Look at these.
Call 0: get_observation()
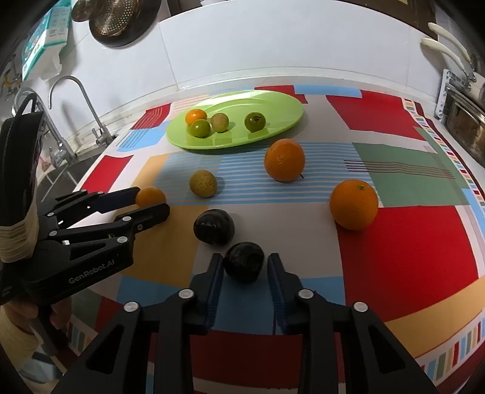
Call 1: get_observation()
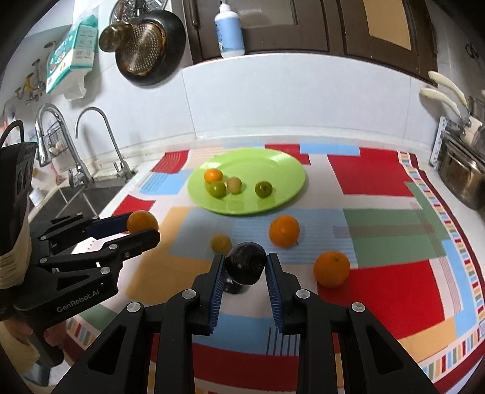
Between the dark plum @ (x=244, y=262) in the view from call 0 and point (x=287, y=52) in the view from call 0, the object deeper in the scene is point (x=287, y=52) in the view from call 0.
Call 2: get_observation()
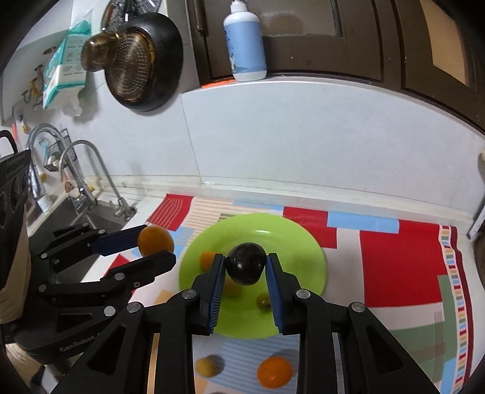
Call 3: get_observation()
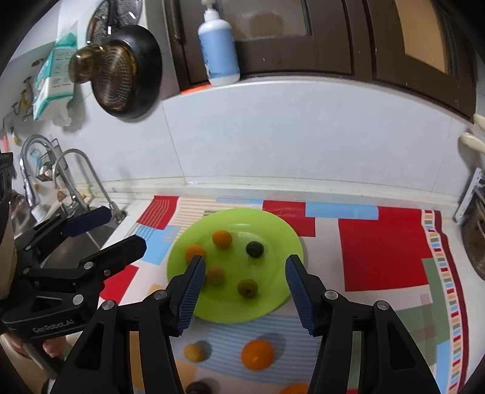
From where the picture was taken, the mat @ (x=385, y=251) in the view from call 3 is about 10.0 inches away.
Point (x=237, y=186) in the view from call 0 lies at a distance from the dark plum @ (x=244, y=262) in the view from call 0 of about 3.6 inches.
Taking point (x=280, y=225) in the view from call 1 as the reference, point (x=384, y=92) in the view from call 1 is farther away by 3.0 inches.
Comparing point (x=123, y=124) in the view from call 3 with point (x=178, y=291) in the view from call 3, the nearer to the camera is point (x=178, y=291) in the view from call 3.
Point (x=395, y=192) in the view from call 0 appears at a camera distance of 5.8 inches.
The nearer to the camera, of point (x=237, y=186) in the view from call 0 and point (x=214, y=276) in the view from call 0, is point (x=214, y=276) in the view from call 0.
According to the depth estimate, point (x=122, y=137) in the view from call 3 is 14.9 inches from the camera.
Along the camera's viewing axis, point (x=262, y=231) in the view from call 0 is 5.8 inches out.
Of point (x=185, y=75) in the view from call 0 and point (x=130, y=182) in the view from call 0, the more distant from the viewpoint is point (x=185, y=75) in the view from call 0.
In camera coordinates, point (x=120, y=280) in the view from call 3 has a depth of 11.0 inches.
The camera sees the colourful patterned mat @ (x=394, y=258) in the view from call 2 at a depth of 9.4 inches.
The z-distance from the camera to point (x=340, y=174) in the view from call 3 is 12.6 inches.
